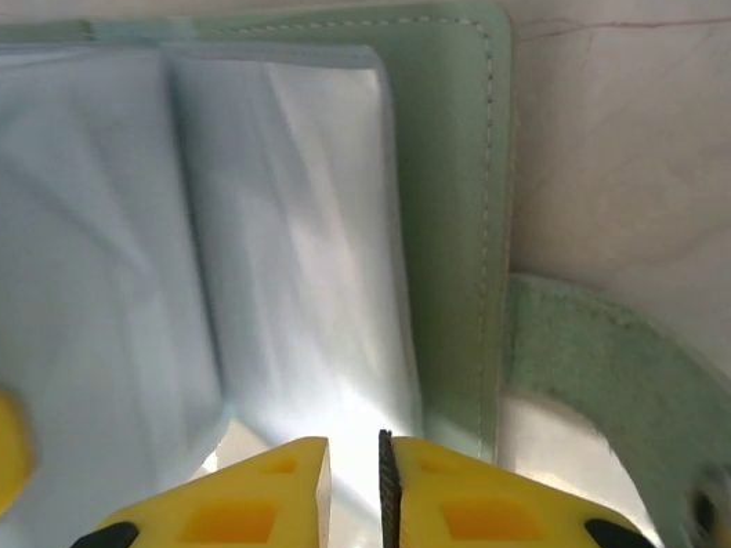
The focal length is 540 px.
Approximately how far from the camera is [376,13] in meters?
0.081

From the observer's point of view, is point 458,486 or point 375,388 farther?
point 375,388

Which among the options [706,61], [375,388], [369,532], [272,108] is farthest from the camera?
[369,532]

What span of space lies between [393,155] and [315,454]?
0.157 ft

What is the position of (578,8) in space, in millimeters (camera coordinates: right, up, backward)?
(28, 35, -70)

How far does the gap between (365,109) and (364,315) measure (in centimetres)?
4.0

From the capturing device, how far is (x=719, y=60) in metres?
0.065

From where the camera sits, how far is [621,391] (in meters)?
0.088

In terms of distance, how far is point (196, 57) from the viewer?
9.7 centimetres

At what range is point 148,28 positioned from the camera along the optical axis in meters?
0.109

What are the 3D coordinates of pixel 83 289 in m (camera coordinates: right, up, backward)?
(-0.052, -0.003, -0.098)

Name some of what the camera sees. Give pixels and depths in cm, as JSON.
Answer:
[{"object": "closing strap", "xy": [632, 410], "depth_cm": 8.7}]

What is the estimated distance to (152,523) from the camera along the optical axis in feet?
0.205

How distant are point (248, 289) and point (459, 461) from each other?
0.060 meters

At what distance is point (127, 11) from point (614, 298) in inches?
4.33

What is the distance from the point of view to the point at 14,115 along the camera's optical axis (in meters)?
0.082

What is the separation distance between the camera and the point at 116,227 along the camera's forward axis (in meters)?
0.101

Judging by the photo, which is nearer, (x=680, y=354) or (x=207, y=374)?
(x=680, y=354)
